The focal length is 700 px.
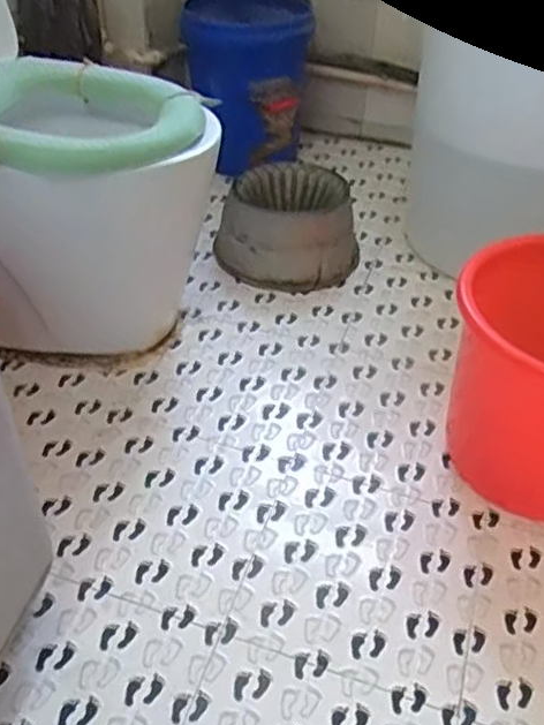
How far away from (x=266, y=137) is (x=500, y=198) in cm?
57.6

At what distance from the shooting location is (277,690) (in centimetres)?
84.4

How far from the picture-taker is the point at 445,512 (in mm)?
1058

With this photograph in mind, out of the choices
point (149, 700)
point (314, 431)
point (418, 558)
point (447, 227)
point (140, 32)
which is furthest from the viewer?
point (140, 32)

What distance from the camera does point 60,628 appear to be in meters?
0.892

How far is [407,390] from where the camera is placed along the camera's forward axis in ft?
4.105

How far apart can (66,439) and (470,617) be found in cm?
66.9

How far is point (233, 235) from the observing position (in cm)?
146.3

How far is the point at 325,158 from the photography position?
75.78 inches

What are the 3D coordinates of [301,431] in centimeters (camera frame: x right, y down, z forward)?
(4.8, 11.5, 116.3)

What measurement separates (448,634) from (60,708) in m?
0.493

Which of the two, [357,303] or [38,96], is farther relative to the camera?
[357,303]

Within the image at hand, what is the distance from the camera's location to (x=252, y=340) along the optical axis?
1.345 meters

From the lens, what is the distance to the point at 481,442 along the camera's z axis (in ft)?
3.535

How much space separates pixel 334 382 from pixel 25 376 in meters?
0.550

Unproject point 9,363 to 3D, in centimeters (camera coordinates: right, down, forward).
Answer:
(-47.6, 0.2, 126.4)

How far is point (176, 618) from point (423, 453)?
18.60 inches

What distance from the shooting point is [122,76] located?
4.018 ft

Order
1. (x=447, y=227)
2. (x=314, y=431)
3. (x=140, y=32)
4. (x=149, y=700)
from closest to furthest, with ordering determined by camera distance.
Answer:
1. (x=149, y=700)
2. (x=314, y=431)
3. (x=447, y=227)
4. (x=140, y=32)

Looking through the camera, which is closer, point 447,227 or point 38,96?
point 38,96

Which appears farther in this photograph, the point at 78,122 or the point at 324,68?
the point at 324,68

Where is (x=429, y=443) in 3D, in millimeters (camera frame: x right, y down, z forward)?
(257, 132, 1155)

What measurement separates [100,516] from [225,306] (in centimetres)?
55.1
